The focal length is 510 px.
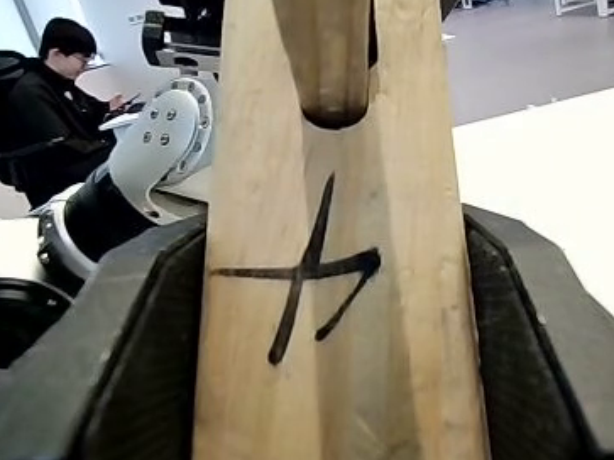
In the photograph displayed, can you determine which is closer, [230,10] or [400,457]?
[400,457]

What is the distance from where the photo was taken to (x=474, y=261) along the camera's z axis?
0.082 m

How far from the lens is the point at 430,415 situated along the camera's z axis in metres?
0.075

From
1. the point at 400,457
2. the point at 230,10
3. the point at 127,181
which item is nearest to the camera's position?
the point at 400,457

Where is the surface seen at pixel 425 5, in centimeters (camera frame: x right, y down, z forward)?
(2.2, -4.1, 9.1)

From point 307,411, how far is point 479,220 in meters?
0.041

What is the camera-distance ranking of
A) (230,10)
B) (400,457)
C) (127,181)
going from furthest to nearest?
(127,181), (230,10), (400,457)

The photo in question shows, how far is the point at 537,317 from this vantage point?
6.3 centimetres

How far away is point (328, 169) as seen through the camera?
0.084m

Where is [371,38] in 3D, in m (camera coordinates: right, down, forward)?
(0.011, -0.033, 0.085)

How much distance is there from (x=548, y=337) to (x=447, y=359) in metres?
0.020

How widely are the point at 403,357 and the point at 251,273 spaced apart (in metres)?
0.027

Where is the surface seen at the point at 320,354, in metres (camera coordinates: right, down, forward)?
(0.002, 0.018, 0.078)

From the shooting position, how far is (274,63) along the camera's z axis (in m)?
0.091

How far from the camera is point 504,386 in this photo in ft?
0.226

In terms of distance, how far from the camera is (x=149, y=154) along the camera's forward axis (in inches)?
10.21

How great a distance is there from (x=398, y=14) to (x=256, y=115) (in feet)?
0.104

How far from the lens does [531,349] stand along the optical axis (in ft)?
0.200

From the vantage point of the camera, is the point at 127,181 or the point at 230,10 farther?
the point at 127,181

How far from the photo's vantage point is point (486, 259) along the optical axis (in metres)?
0.079

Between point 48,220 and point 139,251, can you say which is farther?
point 48,220

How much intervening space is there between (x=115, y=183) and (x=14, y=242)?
0.274 feet
